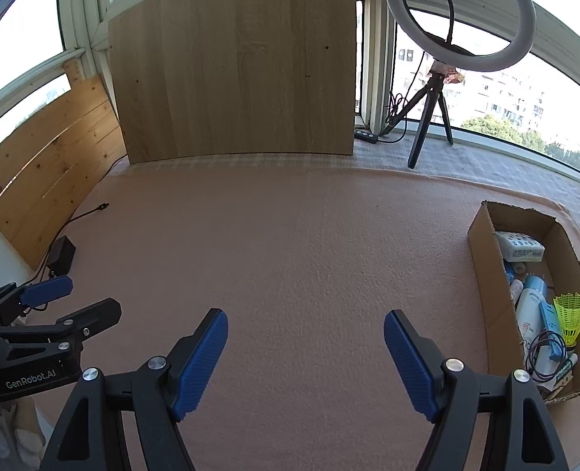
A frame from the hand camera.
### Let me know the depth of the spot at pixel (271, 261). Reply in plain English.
Its depth is about 0.304 m.

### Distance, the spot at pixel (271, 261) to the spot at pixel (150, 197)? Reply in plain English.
~0.294 m

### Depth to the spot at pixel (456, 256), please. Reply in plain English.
That's 0.278 m.

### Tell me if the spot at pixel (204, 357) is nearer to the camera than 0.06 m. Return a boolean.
false

